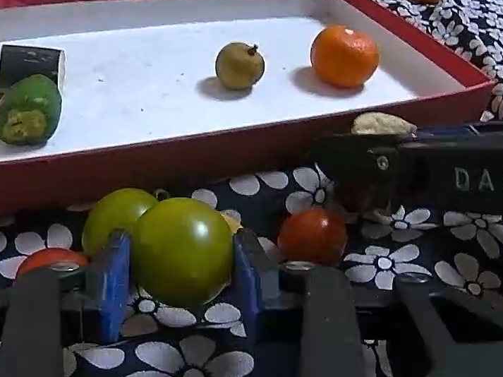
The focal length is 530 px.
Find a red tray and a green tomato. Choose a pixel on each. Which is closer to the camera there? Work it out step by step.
Red tray: pixel (149, 118), depth ≈ 28.6 cm
Green tomato: pixel (180, 242), depth ≈ 14.4 cm
Compare the depths: 14.4 < 28.6
Closer: green tomato
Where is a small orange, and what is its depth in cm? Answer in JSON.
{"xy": [345, 57], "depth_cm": 31.9}
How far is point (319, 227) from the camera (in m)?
0.194
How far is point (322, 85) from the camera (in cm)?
33.1
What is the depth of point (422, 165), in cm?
14.5
